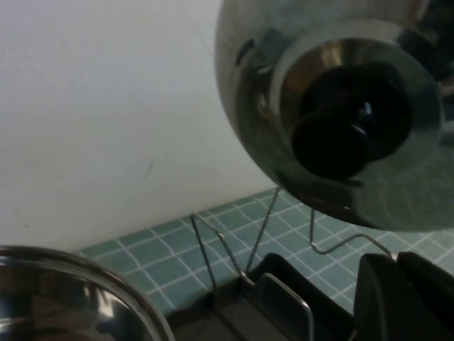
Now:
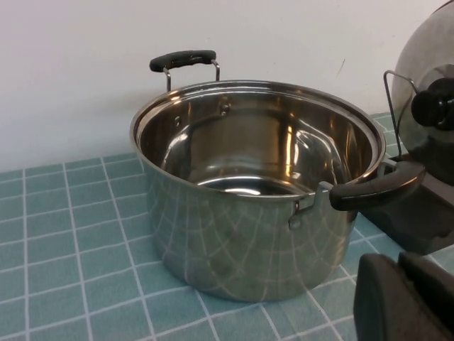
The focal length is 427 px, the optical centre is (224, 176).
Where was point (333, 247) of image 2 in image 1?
out of view
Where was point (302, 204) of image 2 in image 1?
out of view
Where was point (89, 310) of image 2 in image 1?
out of view
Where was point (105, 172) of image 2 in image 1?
out of view
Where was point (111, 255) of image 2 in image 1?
out of view
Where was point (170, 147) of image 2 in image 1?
out of view
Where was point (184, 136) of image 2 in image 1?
out of view
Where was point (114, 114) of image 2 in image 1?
out of view
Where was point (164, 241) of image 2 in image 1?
out of view
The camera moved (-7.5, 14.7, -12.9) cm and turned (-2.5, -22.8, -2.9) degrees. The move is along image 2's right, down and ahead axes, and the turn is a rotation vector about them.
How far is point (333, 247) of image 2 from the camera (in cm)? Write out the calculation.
Match in image 1: out of view, so can't triangulate
Depth by eye ≈ 39.5 cm
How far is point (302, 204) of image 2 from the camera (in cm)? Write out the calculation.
Match in image 1: out of view, so can't triangulate
Depth by eye ≈ 33.5 cm
